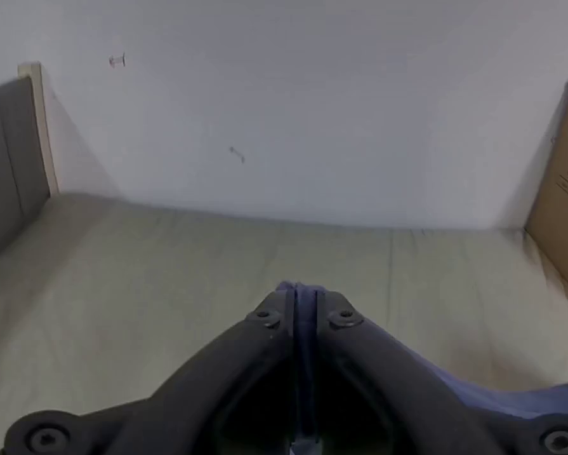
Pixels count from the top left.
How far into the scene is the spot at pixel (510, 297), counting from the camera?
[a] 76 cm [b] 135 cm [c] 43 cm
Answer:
[a]
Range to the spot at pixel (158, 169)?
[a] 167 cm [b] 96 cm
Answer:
[b]
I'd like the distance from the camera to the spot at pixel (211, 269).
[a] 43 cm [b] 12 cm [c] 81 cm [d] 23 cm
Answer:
[c]
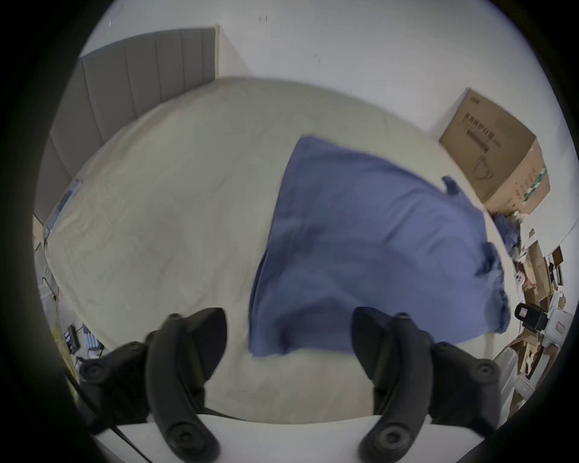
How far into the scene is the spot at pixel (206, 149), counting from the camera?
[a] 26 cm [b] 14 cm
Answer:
[a]
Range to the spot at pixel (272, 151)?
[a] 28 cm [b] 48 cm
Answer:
[a]
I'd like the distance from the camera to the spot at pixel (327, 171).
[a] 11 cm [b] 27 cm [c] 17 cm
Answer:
[b]
